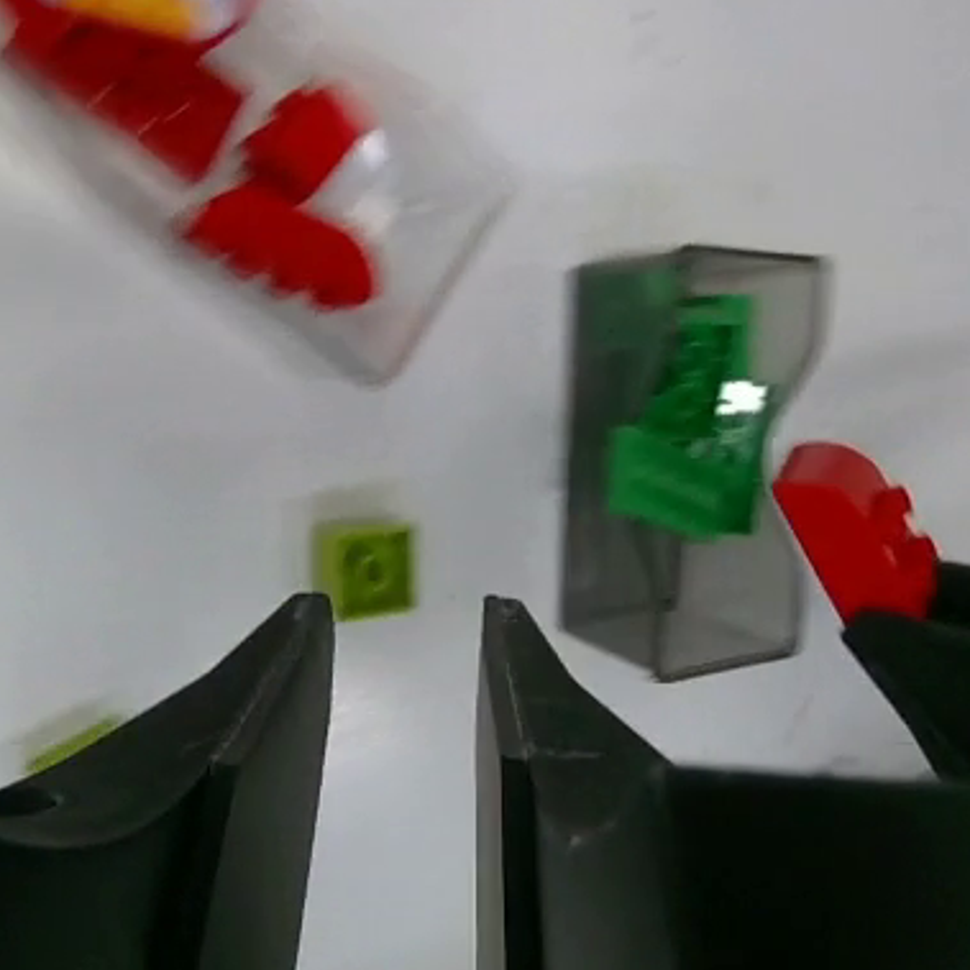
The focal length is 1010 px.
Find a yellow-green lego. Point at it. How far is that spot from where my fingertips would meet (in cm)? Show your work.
Where the fingertips would meet: at (383, 620), depth ≈ 14.9 cm
Yellow-green lego: at (359, 556), depth ≈ 35.2 cm
Forward = object depth - fingertip depth = 35.2 - 14.9 = 20.3 cm
Right of the fingertips ≈ -1.7 cm
Down from the fingertips ≈ 0.0 cm
Total distance = √(forward² + right² + down²) = √(20.3² + (-1.7)² + 0.0²) = 20.4 cm
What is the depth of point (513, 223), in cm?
38.9
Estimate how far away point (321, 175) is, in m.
0.310
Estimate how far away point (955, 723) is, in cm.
25.1
